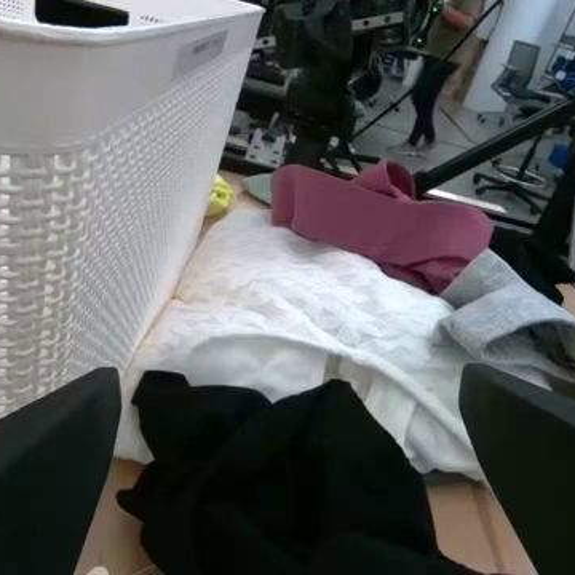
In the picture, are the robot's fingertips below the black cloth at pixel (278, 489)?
No.
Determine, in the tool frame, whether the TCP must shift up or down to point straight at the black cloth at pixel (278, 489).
It's down in the gripper's frame.
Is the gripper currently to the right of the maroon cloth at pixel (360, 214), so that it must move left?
no
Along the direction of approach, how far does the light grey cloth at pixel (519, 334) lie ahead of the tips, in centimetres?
Around 15.1 centimetres forward.
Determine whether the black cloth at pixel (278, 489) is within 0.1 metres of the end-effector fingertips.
no
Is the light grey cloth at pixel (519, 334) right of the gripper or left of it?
Right, as far as I can tell.
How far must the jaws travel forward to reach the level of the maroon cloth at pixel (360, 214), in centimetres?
34.7 centimetres in the pointing direction.
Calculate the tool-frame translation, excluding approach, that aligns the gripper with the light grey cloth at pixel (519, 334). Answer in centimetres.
Move 13.7 centimetres right and 5.8 centimetres down.
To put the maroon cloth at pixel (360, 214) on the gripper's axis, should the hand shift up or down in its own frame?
It's down in the gripper's frame.
